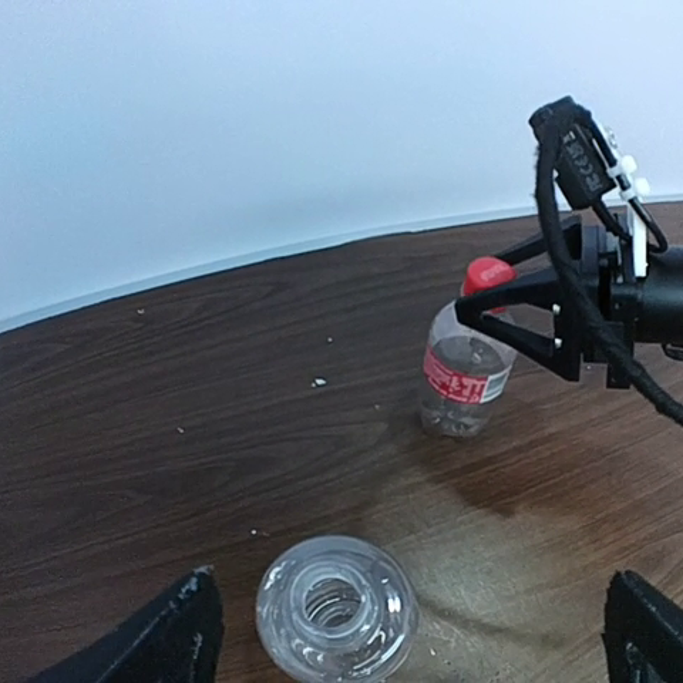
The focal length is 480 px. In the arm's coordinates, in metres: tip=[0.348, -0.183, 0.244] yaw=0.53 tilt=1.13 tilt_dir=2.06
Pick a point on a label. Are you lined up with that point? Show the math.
Label: at (460, 387)
Where the gripper would land, going straight down: (391, 644)
Offset right in the image ≈ 0.045 m
Offset up in the image ≈ 0.170 m
Image right, in the arm's axes = (cos(yaw), sin(yaw)) = (cos(0.53), sin(0.53)) = (0.863, 0.506)
Image up, in the arm's axes = (-sin(yaw), cos(yaw)) = (-0.506, 0.863)
Move = offset right × image right + offset up × image up = 0.045 × (0.863, 0.506) + 0.170 × (-0.506, 0.863) = (-0.047, 0.169) m
New position = tip + move = (0.348, -0.183) + (-0.047, 0.169) = (0.301, -0.014) m
Length of the move = √((-0.047)² + 0.169²) = 0.175 m
Lined up (within 0.02 m)? 0.175 ≥ 0.02, so no
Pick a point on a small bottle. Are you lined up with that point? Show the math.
Small bottle: at (336, 608)
Where the gripper would land, going straight down: (391, 644)
Offset right in the image ≈ -0.022 m
Offset up in the image ≈ 0.012 m
Image right, in the arm's axes = (cos(yaw), sin(yaw)) = (cos(0.53), sin(0.53)) = (0.863, 0.506)
Image up, in the arm's axes = (-sin(yaw), cos(yaw)) = (-0.506, 0.863)
Move = offset right × image right + offset up × image up = -0.022 × (0.863, 0.506) + 0.012 × (-0.506, 0.863) = (-0.025, -0.001) m
New position = tip + move = (0.348, -0.183) + (-0.025, -0.001) = (0.323, -0.184) m
Length of the move = √((-0.025)² + (-0.001)²) = 0.025 m
Lined up (within 0.02 m)? 0.025 ≥ 0.02, so no
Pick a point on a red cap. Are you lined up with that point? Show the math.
Red cap: at (485, 273)
Where the gripper would land, going straight down: (391, 644)
Offset right in the image ≈ 0.050 m
Offset up in the image ≈ 0.196 m
Image right, in the arm's axes = (cos(yaw), sin(yaw)) = (cos(0.53), sin(0.53)) = (0.863, 0.506)
Image up, in the arm's axes = (-sin(yaw), cos(yaw)) = (-0.506, 0.863)
Move = offset right × image right + offset up × image up = 0.050 × (0.863, 0.506) + 0.196 × (-0.506, 0.863) = (-0.056, 0.194) m
New position = tip + move = (0.348, -0.183) + (-0.056, 0.194) = (0.292, 0.011) m
Length of the move = √((-0.056)² + 0.194²) = 0.202 m
Lined up (within 0.02 m)? 0.202 ≥ 0.02, so no
